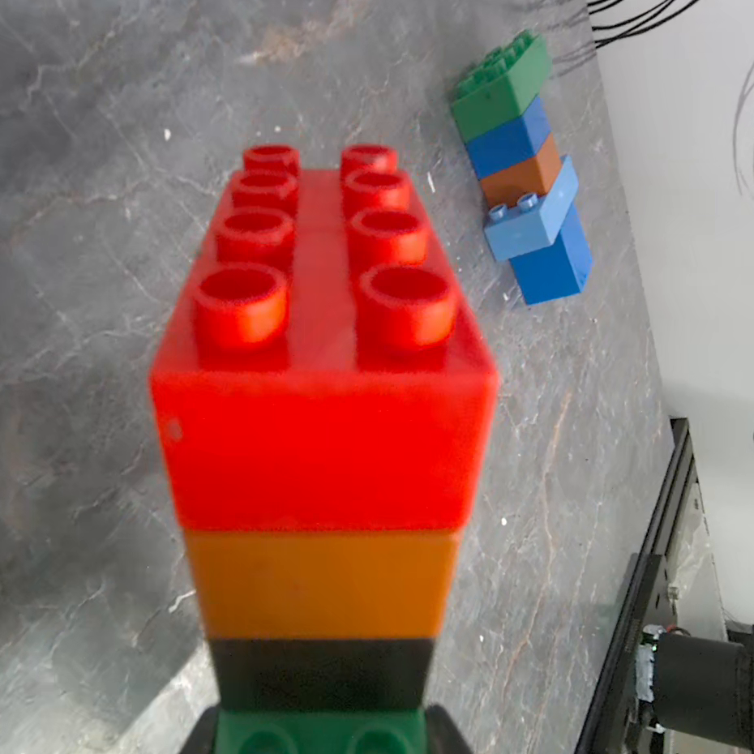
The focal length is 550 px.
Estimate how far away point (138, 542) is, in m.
0.14
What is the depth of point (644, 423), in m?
0.50
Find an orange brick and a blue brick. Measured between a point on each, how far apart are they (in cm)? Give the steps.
Orange brick: pixel (350, 593), depth: about 6.5 cm
Blue brick: pixel (507, 143), depth: about 27.7 cm
Gap across the image: about 17.7 cm
Depth gap = 27.7 - 6.5 = 21.2 cm
Straight-line distance = sqrt(gap across the image^2 + depth gap^2) = sqrt(17.7^2 + 21.2^2) = 27.6 cm
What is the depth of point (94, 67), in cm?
14.3
